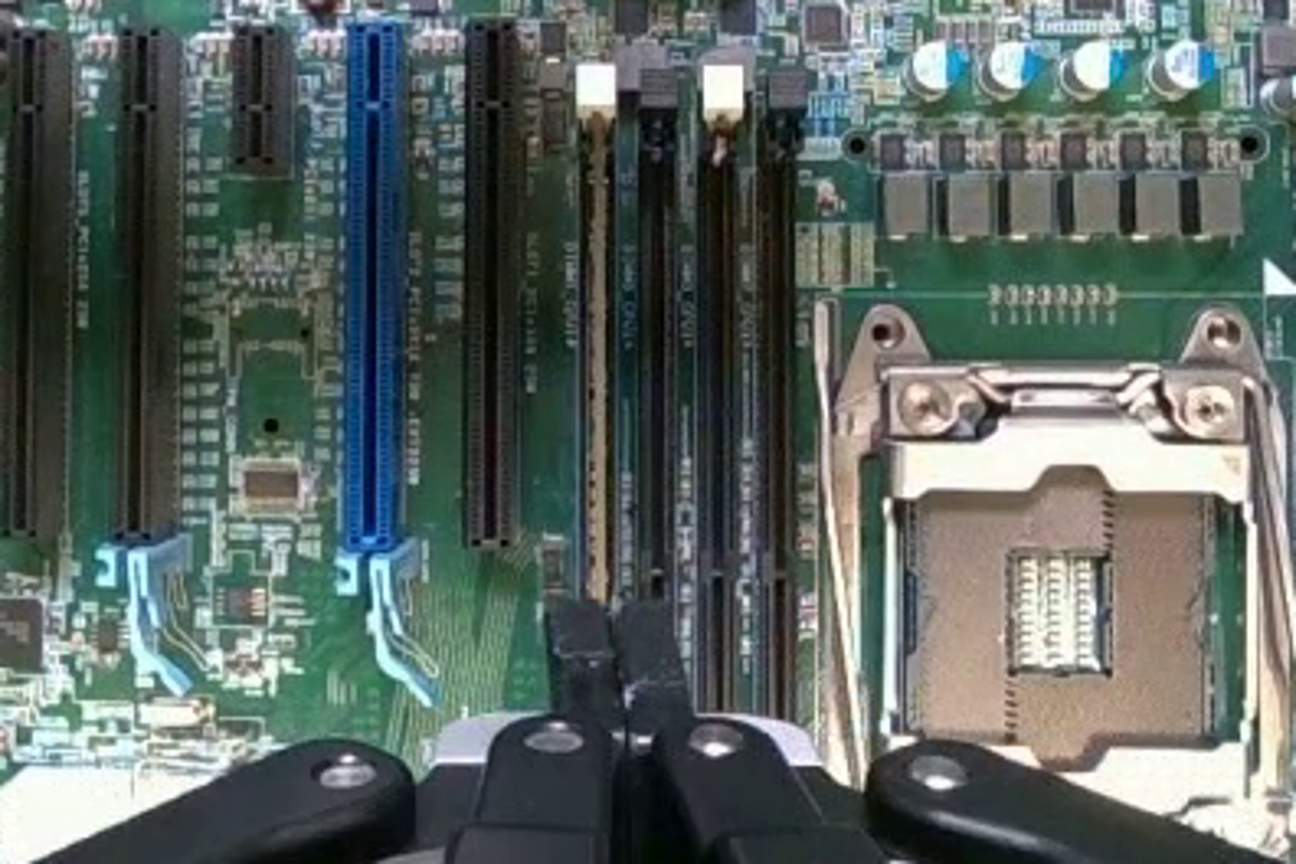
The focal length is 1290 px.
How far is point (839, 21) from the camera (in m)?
0.22
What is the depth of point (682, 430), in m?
0.22
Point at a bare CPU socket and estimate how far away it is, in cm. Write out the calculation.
Position in the image: (1065, 561)
Opposite edges: (884, 574), (1286, 578)
Span in the image = √((1286 - 884)² + (578 - 574)²) = 402 px
Actual span ≈ 6.7 cm
Distance = focal length · actual span / span in the image = 1290 · 6.7 / 402 = 21.5 cm
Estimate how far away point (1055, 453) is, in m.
0.21
